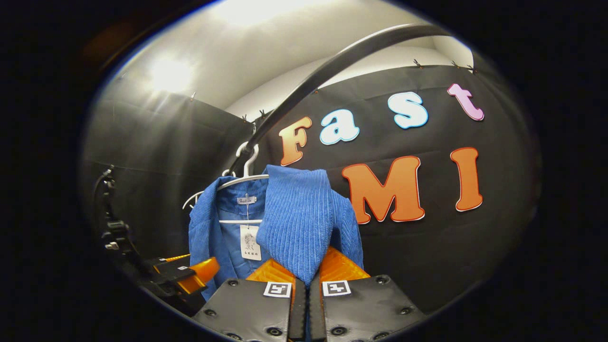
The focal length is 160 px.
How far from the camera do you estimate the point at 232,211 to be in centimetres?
32.1

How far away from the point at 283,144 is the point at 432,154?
3.190ft

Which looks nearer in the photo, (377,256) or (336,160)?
(377,256)

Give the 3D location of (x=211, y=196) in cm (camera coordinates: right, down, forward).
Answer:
(-20.8, 5.5, 28.9)

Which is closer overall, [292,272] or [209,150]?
[292,272]

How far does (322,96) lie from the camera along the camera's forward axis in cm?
101.0

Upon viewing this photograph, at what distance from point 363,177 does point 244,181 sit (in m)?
0.58

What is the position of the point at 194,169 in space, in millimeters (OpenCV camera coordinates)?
(-837, -46, 928)

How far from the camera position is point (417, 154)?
1.851ft

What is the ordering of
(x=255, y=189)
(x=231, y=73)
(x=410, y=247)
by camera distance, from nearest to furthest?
(x=255, y=189) < (x=410, y=247) < (x=231, y=73)

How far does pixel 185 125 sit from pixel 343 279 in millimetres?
1361

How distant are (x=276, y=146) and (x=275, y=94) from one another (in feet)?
4.25

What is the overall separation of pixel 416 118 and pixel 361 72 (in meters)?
0.83

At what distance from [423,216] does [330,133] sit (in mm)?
731

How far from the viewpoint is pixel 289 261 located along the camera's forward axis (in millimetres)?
84

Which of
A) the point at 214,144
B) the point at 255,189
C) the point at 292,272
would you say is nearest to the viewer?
the point at 292,272

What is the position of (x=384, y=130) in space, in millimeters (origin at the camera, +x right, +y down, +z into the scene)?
(410, -262, 688)

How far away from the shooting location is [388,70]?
702mm

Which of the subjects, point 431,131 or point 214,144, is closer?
point 431,131

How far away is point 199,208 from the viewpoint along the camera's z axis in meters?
0.27

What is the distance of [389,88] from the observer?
69.1cm

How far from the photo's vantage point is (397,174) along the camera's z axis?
0.62 m

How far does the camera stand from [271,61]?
1.75 metres
